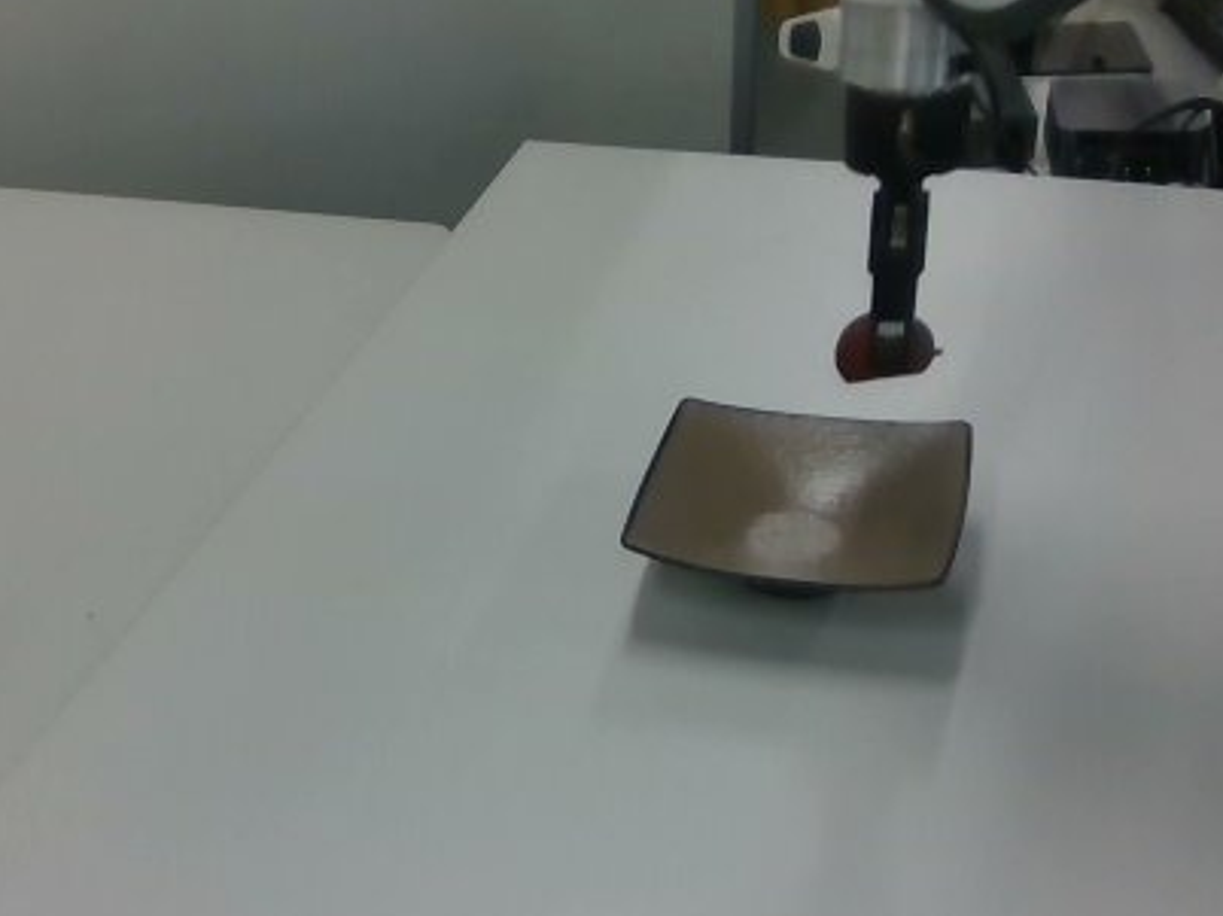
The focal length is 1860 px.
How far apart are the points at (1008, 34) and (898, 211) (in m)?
0.174
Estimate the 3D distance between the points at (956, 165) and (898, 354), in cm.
12.3
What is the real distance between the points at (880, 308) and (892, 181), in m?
0.078
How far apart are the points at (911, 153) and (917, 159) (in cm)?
0.6
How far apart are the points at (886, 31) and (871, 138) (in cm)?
6.6
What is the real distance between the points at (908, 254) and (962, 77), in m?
0.105
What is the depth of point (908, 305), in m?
1.152
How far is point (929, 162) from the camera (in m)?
1.123
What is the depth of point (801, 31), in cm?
115.2
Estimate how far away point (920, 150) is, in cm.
111.8
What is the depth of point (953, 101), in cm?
111.5
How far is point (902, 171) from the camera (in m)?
1.125
